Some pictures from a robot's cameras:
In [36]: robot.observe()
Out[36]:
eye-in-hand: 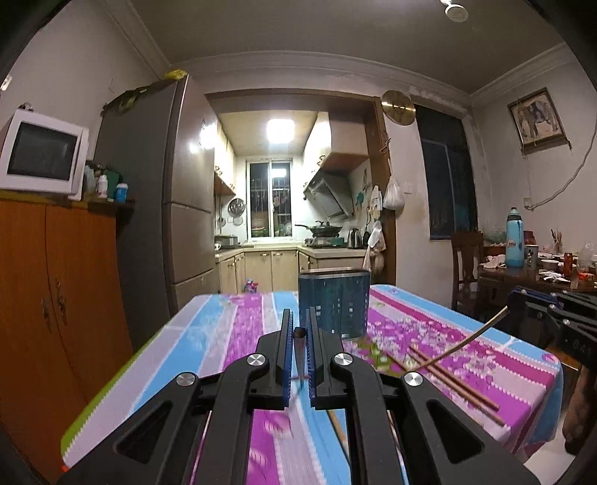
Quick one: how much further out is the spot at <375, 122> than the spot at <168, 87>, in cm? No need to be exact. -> 83 cm.
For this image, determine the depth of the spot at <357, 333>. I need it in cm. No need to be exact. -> 44 cm.
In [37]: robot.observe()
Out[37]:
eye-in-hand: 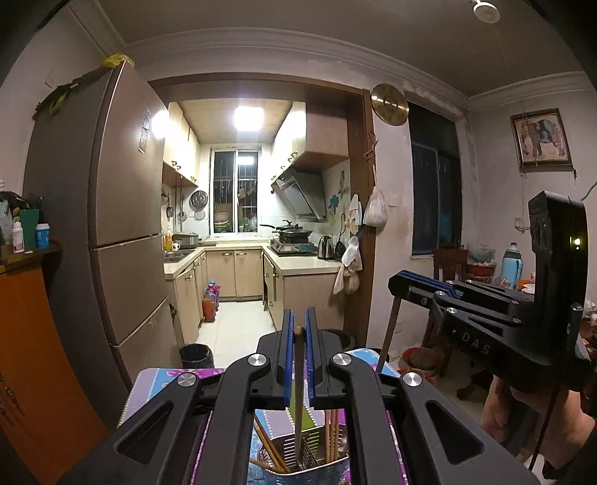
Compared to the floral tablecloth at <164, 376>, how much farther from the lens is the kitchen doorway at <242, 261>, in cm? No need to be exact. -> 249 cm.
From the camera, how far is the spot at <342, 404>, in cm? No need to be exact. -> 7 cm.
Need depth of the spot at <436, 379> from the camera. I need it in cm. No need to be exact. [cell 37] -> 134 cm.
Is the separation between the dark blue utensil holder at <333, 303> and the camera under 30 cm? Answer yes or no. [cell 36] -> No.
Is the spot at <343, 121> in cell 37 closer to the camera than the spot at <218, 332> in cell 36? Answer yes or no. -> No.
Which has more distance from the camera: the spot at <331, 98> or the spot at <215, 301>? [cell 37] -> The spot at <215, 301>.
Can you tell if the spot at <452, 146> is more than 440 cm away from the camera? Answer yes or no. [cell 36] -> No.
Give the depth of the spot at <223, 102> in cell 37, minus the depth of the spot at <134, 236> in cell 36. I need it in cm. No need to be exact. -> 98 cm.
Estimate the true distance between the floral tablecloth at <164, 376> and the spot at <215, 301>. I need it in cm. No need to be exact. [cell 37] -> 219 cm.
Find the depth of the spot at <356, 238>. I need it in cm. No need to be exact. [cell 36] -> 222 cm.
